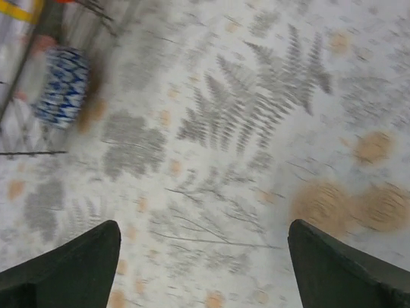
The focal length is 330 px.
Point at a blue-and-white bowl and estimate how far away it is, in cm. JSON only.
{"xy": [61, 85], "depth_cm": 40.2}
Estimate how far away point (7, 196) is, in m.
0.648
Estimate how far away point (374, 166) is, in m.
0.207
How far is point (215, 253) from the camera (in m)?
0.284
